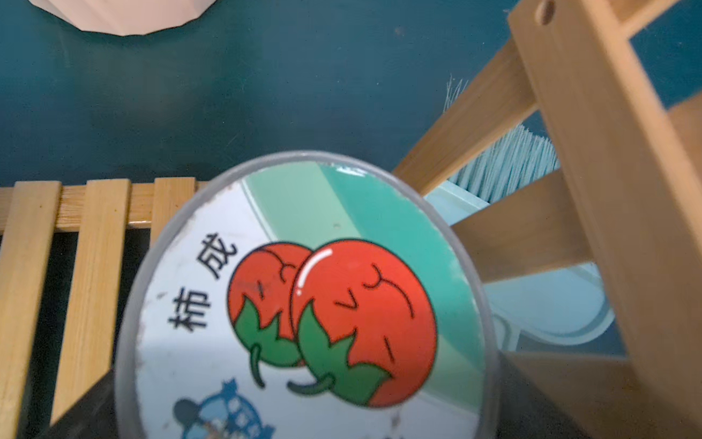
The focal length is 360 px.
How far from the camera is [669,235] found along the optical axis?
2.70 inches

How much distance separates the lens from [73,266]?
0.157 metres

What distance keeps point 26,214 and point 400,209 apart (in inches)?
6.64

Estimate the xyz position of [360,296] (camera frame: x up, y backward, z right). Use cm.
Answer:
(-1.5, -8.3, 0.1)

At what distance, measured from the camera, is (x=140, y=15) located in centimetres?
18.2

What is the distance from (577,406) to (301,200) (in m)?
0.068

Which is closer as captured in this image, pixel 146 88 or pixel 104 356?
pixel 104 356

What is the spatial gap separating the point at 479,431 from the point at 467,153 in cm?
7.3

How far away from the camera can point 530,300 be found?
8.68 inches

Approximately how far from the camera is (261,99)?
21.6cm

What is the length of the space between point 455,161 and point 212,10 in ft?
0.648

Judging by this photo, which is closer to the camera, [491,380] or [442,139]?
[491,380]

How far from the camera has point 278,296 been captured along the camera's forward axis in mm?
78

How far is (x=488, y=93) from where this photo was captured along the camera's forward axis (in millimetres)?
111

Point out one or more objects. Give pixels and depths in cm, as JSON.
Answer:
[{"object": "seed container", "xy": [305, 332], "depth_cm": 7.8}]

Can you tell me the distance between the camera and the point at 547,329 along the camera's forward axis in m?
0.218

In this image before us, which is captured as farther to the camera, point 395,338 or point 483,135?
point 483,135

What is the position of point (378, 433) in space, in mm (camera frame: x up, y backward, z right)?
(-38, -77, 4)
